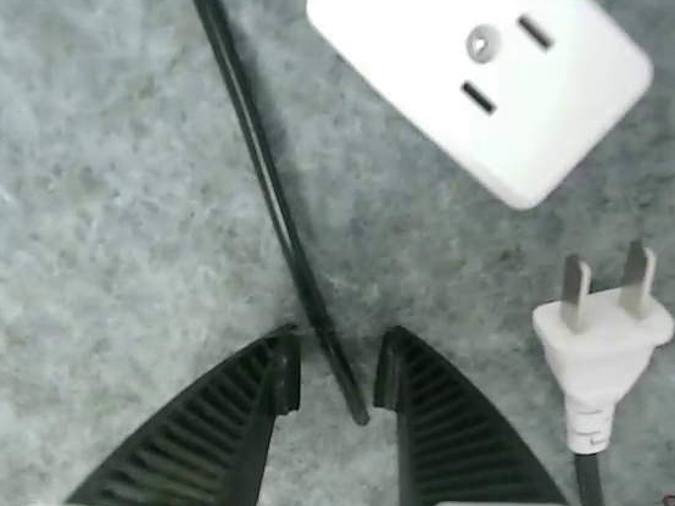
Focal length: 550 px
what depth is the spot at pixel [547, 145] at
Roughly 8.8cm from the viewpoint.
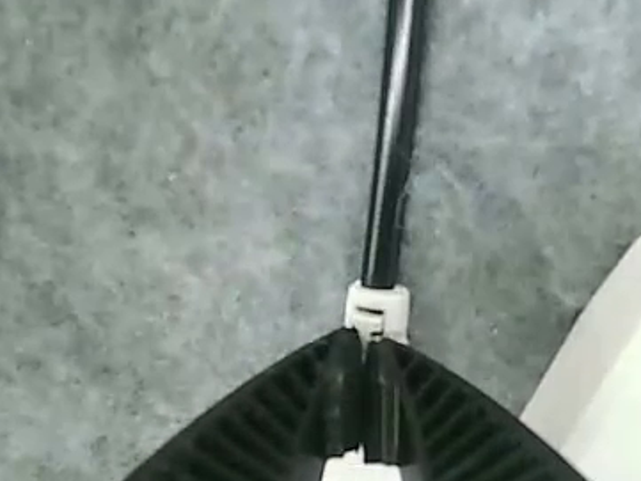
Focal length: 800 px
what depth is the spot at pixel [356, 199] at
Roughly 11.8cm from the viewpoint.
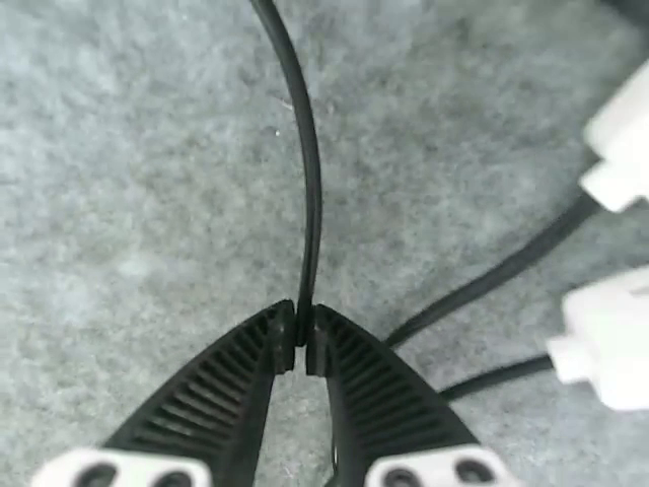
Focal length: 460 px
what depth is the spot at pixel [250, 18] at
Roughly 10.0cm from the viewpoint.
